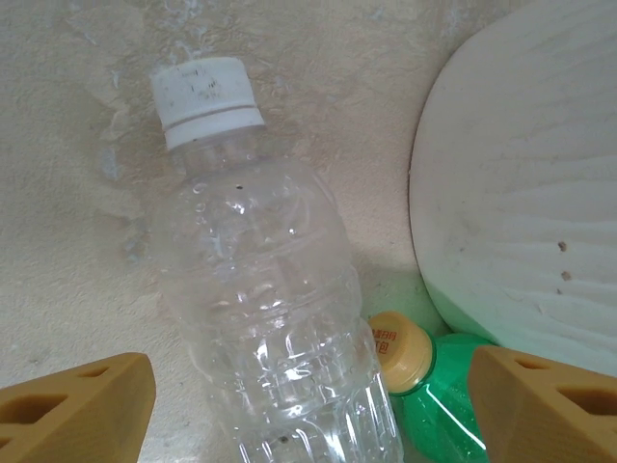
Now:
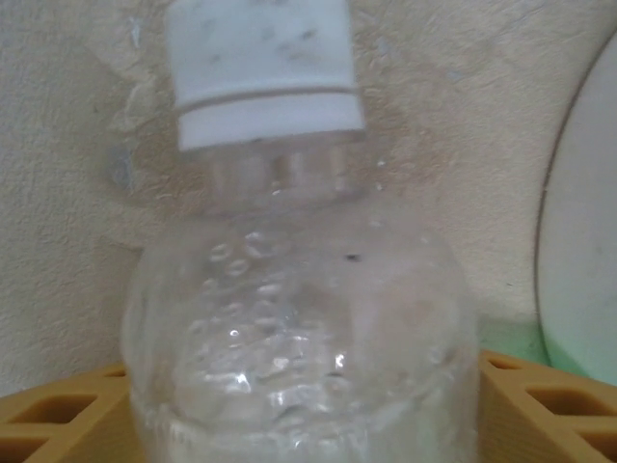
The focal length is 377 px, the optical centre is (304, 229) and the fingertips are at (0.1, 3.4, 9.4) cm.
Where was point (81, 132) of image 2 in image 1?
[82, 141]
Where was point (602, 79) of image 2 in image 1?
[434, 98]
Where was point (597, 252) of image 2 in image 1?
[438, 209]
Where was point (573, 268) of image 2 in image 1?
[428, 224]
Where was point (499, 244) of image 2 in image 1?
[381, 213]
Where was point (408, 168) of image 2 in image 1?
[305, 160]
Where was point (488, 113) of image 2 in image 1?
[359, 122]
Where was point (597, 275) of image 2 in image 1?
[440, 225]
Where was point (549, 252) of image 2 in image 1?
[416, 216]
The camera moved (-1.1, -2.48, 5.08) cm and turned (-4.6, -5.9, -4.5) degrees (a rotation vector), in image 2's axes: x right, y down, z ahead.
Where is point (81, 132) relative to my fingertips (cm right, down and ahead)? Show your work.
Match in image 1: (82, 141)
Lens distortion: small
With the camera's turn undone = (82, 141) rotated by (4.6, 5.9, 4.5) degrees = (135, 99)
Parallax in x = 135 - 81 = 54 px
Pixels from centre = 135 - 304 = -169 px
Depth = (focal length × move right - pixels from centre × move ahead) / parallax = (377 × (-1.1) - (-169) × 5.08) / 54 = (-414.7 - (-858.52)) / 54 = 443.82 / 54 = 8.2 cm
Right of the camera = (x - centre x) × depth / focal length = (81 - 304) × 8.2 / 377 = -4.9 cm
Down from the camera = (y - centre y) × depth / focal length = (132 - 229) × 8.2 / 377 = -2.1 cm
From the fingertips = (right, down, depth) - fingertips = (-4.9, -2.1, 8.2) - (0.1, 3.4, 9.4) = (-5.0, -5.5, -1.2) cm
Would closing now pinch that exact spot? no
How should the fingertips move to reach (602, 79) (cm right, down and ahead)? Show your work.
Match in image 1: (434, 98)
Lens distortion: small
With the camera's turn undone = (434, 98) rotated by (4.6, 5.9, 4.5) degrees = (496, 69)
Parallax in x = 496 - 602 = -106 px
Pixels from centre = 496 - 304 = 192 px
Depth = (focal length × move right - pixels from centre × move ahead) / parallax = (377 × (-1.1) - 192 × 5.08) / (-106) = (-414.7 - 975.36) / (-106) = -1390.06 / (-106) = 13.1 cm
Right of the camera ≈ 10.5 cm
Down from the camera ≈ -5.3 cm
From the fingertips = (right, down, depth) - fingertips = (10.5, -5.3, 13.1) - (0.1, 3.4, 9.4) = (10.4, -8.7, 3.7) cm
Would closing now pinch that exact spot? no
